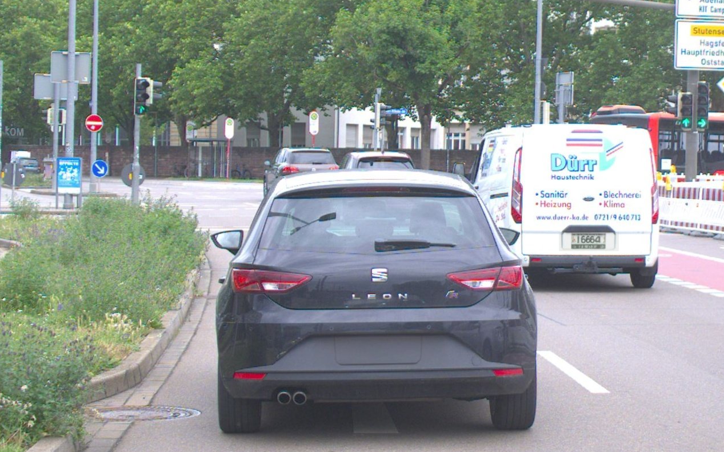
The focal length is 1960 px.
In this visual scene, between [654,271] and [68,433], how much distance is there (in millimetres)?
14390

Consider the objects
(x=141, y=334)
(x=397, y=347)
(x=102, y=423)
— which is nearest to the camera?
(x=397, y=347)

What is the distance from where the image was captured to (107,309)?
1594 cm

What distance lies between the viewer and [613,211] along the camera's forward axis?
22.4 metres

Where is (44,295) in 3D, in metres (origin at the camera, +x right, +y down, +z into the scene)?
(-2.72, 0.59, 16.92)

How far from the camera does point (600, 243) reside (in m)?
22.4

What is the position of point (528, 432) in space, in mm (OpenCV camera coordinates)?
(859, 1060, 10114)

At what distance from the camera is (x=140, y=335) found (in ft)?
48.5

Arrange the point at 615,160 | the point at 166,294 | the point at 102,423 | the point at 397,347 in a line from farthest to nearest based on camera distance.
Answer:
the point at 615,160
the point at 166,294
the point at 102,423
the point at 397,347

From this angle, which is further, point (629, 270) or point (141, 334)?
point (629, 270)

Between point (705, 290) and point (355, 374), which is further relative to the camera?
point (705, 290)

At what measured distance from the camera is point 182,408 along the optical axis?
472 inches

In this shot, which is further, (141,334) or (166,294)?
(166,294)

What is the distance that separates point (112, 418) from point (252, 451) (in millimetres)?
1362

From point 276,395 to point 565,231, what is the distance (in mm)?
13044

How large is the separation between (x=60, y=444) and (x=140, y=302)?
650 cm

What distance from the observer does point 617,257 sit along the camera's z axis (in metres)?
22.5

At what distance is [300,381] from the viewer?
9609 mm

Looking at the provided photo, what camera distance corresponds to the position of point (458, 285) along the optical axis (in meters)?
9.70

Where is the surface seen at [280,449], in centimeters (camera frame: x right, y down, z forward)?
(-42, 115, 1018)

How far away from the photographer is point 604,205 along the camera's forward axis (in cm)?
2243

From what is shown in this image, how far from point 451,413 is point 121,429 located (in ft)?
7.56

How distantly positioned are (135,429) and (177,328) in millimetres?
5451
